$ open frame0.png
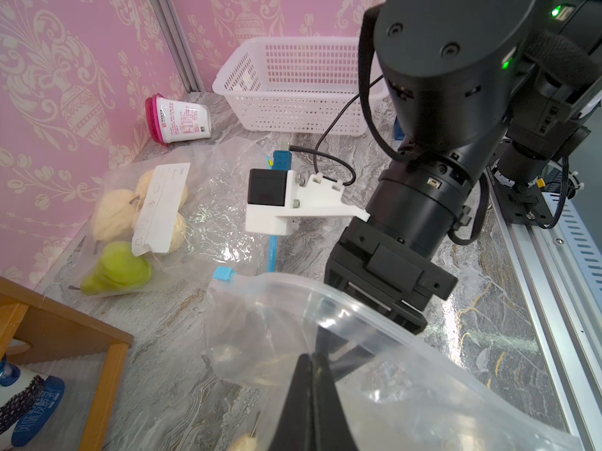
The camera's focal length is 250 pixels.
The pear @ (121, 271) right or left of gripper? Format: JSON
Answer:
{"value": "left"}
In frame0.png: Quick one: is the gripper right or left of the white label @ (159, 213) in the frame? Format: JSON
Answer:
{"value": "right"}
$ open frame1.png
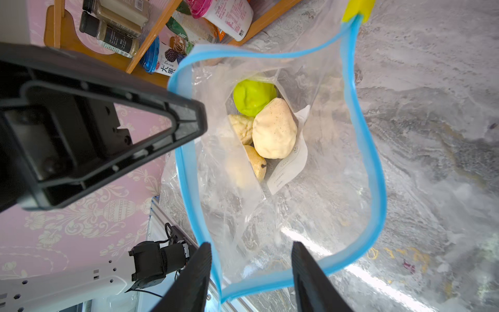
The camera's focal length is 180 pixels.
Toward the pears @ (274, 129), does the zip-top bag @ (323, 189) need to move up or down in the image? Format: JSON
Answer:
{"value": "up"}
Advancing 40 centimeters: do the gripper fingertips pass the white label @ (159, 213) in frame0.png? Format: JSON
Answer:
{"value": true}
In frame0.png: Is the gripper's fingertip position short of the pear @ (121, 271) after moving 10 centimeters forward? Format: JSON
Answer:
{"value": true}
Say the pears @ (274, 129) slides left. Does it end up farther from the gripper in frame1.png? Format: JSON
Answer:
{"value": false}
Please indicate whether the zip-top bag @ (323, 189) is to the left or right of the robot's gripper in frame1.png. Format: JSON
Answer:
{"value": "right"}
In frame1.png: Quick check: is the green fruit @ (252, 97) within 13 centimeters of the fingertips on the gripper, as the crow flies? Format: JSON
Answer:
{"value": false}
